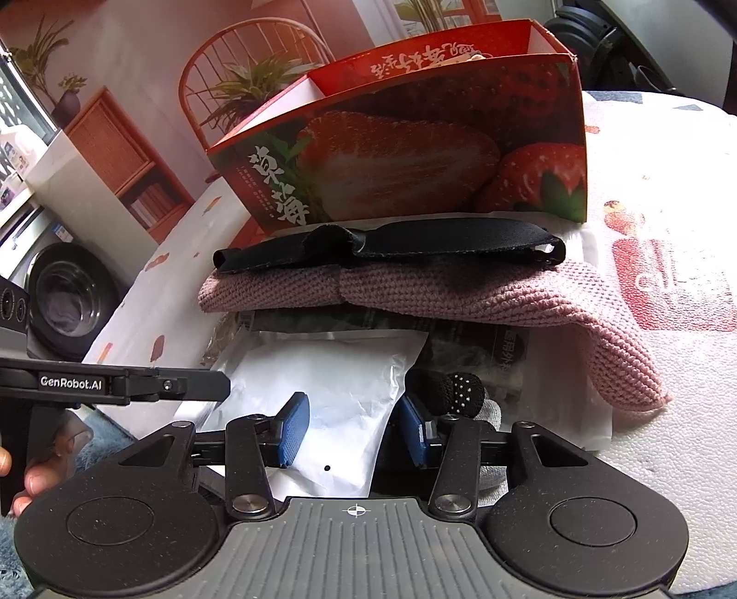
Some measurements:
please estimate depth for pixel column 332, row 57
691mm
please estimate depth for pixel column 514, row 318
146mm
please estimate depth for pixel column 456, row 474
65mm
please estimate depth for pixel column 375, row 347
188mm
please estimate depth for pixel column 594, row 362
128mm
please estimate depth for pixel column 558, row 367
156mm
